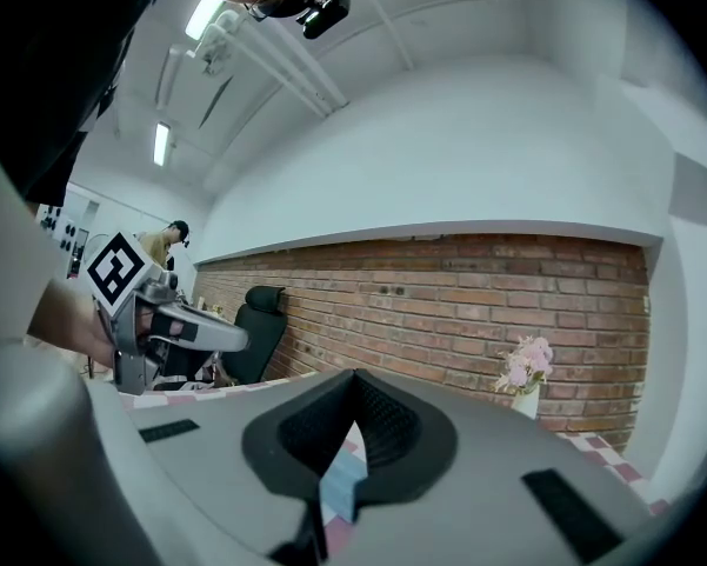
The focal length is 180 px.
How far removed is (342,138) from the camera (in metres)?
1.021

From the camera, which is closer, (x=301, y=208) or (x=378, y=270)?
(x=378, y=270)

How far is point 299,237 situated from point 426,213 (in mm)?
690

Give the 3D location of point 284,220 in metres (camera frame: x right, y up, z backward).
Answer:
(-0.472, 0.422, -1.125)

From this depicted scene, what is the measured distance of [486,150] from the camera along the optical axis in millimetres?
494

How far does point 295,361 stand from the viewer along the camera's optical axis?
947 mm

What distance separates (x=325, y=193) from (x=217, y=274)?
222.9cm

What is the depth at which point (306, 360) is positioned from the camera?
2.975ft

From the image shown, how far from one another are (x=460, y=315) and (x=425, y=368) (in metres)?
0.234

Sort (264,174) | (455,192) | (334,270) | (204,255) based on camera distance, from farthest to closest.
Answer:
(204,255), (264,174), (334,270), (455,192)

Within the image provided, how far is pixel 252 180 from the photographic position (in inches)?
74.82

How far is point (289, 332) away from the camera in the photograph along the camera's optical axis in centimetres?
102.9

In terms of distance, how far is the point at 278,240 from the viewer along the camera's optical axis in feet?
3.602

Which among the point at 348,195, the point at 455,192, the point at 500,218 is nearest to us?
the point at 500,218

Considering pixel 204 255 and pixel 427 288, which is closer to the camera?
pixel 427 288

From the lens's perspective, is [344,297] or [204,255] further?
[204,255]

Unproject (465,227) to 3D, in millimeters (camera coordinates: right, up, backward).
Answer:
(389, 194, -541)

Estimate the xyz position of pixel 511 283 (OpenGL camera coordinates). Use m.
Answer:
(0.550, 0.000, -0.494)

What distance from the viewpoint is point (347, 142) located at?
38.35 inches

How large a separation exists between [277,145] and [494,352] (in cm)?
279.8

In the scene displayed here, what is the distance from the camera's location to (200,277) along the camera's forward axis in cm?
293.1

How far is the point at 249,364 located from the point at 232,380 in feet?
0.450

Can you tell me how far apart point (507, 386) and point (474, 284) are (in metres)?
0.379
